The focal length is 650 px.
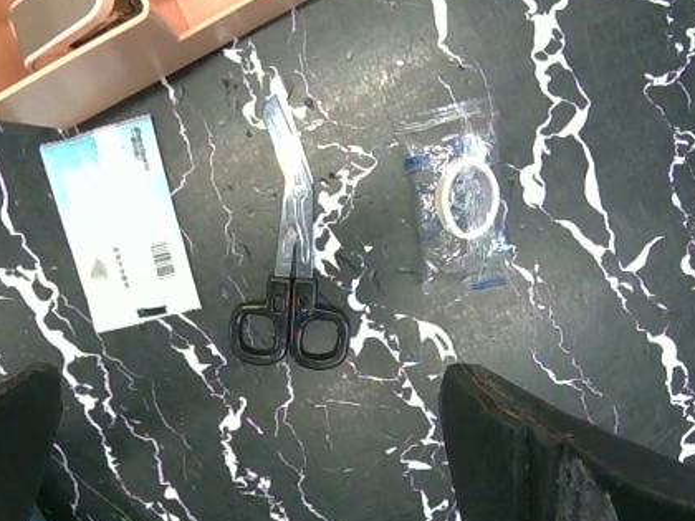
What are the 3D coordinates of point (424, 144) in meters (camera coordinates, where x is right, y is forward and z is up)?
(0.036, 0.317, 0.054)

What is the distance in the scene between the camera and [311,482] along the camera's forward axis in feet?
1.143

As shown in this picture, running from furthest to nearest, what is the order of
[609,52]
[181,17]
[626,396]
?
[626,396] → [609,52] → [181,17]

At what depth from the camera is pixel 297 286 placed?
0.330m

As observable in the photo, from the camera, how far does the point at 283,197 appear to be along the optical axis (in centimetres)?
32.9

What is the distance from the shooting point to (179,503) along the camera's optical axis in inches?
13.77

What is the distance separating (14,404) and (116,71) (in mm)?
199

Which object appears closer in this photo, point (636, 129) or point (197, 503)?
point (636, 129)

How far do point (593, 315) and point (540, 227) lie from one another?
0.052 m

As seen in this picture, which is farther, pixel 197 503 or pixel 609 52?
pixel 197 503

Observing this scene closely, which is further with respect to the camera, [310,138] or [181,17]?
[310,138]

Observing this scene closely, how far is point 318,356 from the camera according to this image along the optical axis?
0.338 metres

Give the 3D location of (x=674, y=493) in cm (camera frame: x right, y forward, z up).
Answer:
(3.6, 7.4, -2.6)

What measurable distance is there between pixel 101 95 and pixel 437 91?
6.25 inches

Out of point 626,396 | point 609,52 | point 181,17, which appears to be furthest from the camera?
point 626,396

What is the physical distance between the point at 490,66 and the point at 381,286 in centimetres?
11.7

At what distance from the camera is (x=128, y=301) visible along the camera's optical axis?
33.2 cm

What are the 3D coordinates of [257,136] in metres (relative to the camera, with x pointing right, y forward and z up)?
(-0.045, 0.325, 0.062)

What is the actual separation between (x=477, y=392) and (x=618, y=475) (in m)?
0.046

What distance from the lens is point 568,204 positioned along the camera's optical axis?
331 millimetres

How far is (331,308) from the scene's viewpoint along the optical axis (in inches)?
13.19

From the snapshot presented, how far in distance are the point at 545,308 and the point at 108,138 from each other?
235 mm

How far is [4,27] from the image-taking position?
0.305 meters
